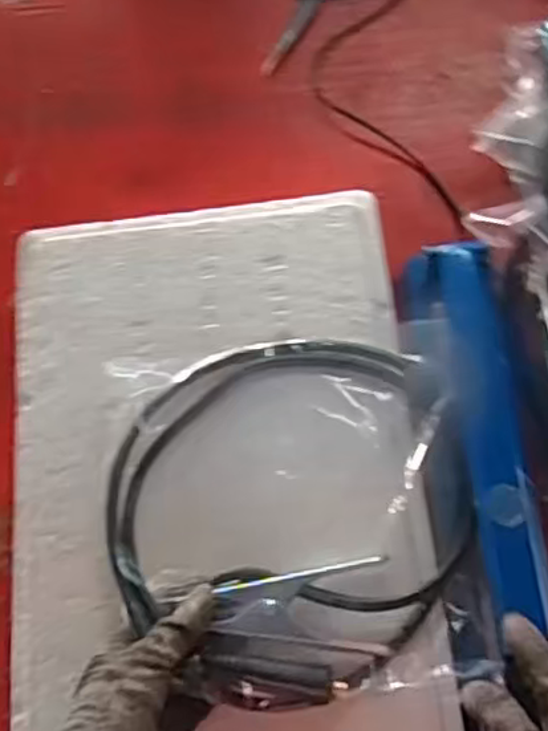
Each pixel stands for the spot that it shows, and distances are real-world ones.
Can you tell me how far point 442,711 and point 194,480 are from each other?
21.6 centimetres

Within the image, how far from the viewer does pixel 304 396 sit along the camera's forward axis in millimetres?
585

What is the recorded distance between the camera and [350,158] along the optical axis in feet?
2.40

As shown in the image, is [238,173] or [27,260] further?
[238,173]

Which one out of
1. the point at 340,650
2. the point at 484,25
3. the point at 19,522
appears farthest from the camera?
the point at 484,25

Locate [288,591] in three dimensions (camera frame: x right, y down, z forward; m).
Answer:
(0.011, 0.144, 0.541)

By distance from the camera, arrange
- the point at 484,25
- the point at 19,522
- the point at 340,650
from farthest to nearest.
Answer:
the point at 484,25, the point at 19,522, the point at 340,650

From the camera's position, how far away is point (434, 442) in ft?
1.86

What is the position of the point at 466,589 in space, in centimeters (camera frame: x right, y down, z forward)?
(12.5, 14.4, 53.1)

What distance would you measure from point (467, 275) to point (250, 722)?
327 millimetres

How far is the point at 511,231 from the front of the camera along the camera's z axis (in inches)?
24.56

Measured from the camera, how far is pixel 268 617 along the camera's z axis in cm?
53.7

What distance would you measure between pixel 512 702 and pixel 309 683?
0.12m

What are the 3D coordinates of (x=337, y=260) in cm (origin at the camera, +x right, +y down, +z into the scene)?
(4.9, -8.1, 62.0)

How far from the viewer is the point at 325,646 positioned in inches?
20.79

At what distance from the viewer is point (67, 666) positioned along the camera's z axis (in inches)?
21.91

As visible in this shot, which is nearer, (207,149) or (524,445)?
(524,445)

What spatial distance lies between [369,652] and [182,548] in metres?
0.14

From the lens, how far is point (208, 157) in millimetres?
734

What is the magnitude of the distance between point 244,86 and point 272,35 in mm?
63

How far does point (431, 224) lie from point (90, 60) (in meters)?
0.35

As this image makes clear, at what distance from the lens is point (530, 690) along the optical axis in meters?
0.46
